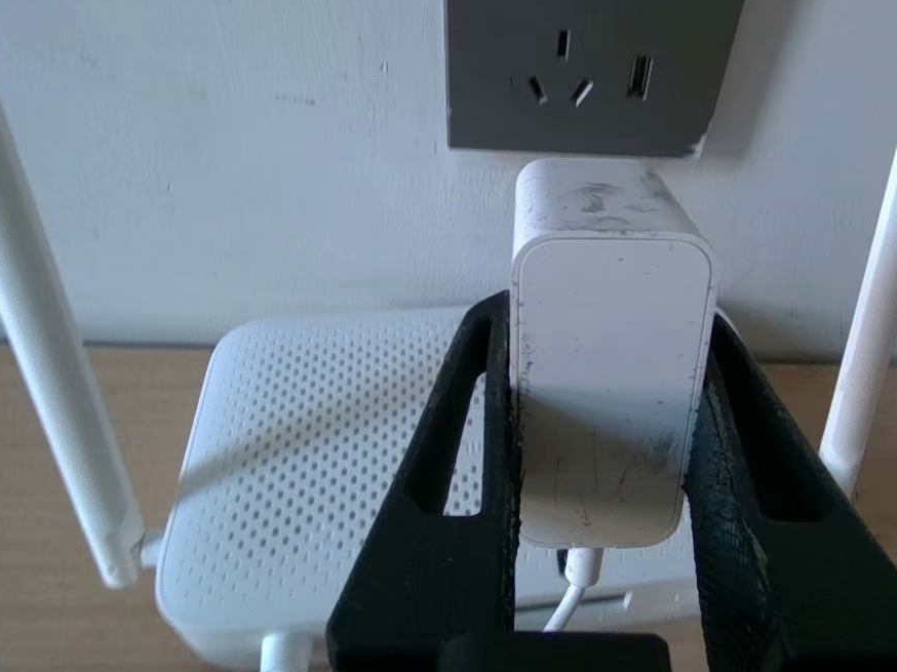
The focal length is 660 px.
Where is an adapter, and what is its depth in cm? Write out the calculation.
Position in the image: (611, 368)
Endpoints: (510, 353), (706, 353)
Span in the image = 706 - 510 = 196 px
Actual span ≈ 2.9 cm
Depth = focal length * actual span / span in the image = 660 * 2.9 / 196 = 9.8 cm
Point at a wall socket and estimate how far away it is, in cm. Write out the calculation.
Position in the image: (587, 62)
Endpoints: (444, 63), (728, 63)
Span in the image = 728 - 444 = 284 px
Actual span ≈ 9.1 cm
Depth = focal length * actual span / span in the image = 660 * 9.1 / 284 = 21.1 cm
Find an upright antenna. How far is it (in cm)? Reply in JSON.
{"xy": [895, 226], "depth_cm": 18.7}
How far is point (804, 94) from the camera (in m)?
0.228
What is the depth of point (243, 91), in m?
0.217
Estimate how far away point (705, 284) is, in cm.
9.5
